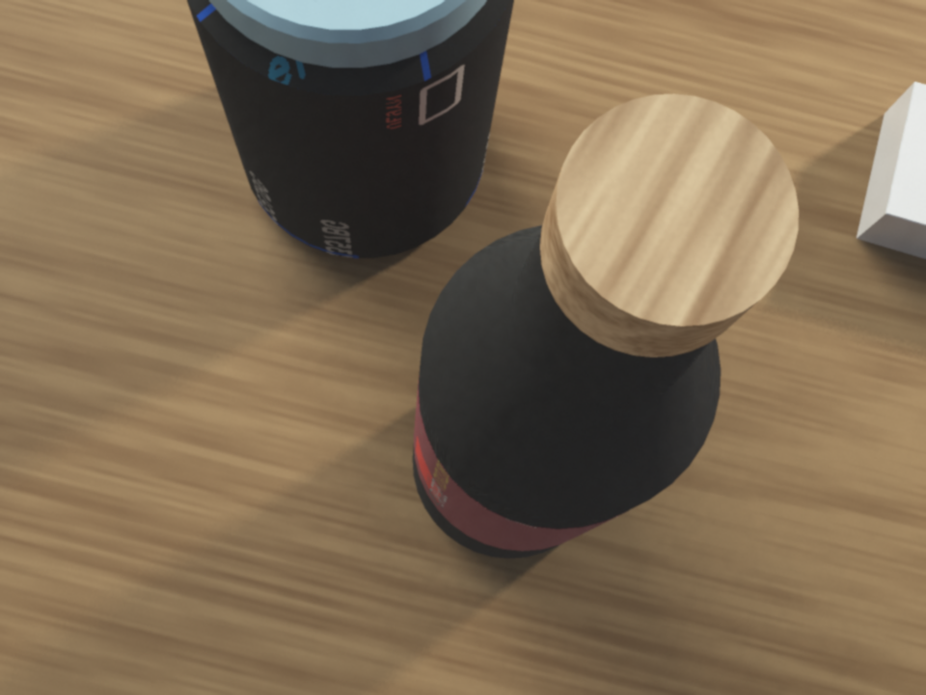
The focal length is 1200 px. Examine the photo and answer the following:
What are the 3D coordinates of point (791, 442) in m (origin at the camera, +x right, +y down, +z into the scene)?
(0.104, 0.030, 0.377)

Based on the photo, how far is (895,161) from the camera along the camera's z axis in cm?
37.5

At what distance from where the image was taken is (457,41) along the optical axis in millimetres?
263

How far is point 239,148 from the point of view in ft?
1.114

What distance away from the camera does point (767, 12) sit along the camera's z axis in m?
0.411

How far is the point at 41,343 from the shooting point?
372mm

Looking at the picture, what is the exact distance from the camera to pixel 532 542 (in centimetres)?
29.2

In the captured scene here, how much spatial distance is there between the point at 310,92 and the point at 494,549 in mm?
142

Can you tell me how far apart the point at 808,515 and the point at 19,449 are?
0.244 m

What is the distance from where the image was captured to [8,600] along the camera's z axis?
1.161ft

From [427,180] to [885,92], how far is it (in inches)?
7.01

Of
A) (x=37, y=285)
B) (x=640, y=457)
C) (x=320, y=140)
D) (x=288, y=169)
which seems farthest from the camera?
(x=37, y=285)

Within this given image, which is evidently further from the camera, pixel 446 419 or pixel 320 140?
pixel 320 140

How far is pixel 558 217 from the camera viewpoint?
0.145 m

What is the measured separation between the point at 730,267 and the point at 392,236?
0.222 meters

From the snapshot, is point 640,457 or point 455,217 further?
point 455,217

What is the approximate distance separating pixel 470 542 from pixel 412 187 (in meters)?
0.102

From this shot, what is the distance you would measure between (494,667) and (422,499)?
5.4 cm

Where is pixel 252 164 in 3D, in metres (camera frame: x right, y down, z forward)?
(-0.059, -0.052, 0.337)

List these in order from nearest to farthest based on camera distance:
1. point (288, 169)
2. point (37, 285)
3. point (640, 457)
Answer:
point (640, 457), point (288, 169), point (37, 285)

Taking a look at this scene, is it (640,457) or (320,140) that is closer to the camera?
(640,457)

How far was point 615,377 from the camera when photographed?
0.174m

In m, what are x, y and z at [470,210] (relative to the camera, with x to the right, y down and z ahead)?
(0.002, -0.044, 0.389)
